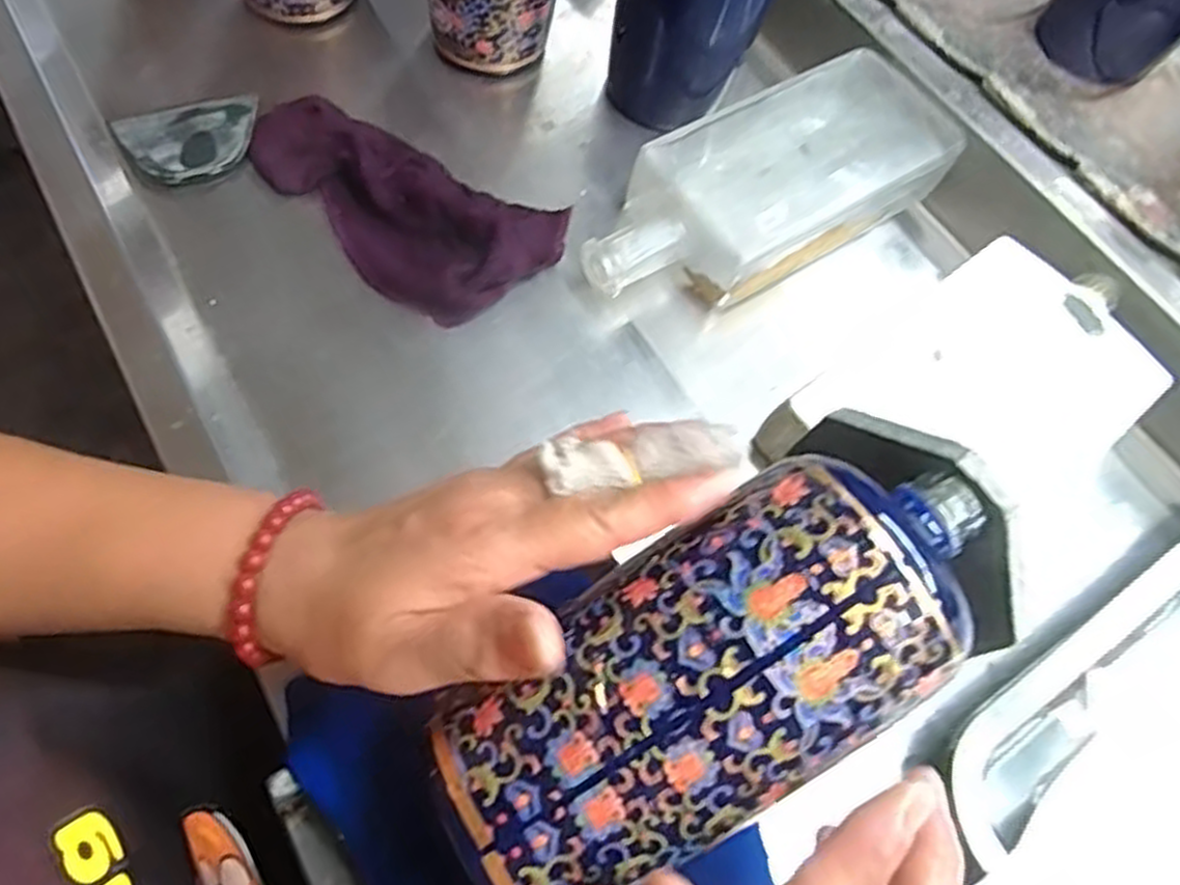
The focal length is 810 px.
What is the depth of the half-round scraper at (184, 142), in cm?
46.4
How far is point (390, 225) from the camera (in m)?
0.441
